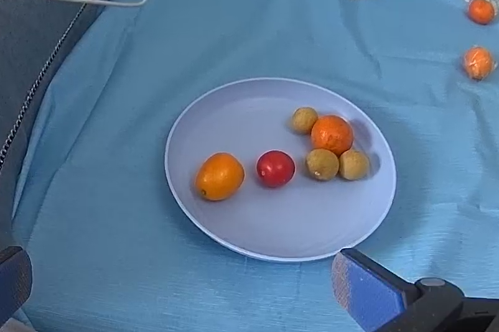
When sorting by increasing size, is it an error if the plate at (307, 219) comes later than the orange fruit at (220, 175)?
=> No.
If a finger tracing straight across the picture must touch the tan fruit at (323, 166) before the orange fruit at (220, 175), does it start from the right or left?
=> Right.
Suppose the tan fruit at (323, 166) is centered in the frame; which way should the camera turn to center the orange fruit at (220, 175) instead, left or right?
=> Left.
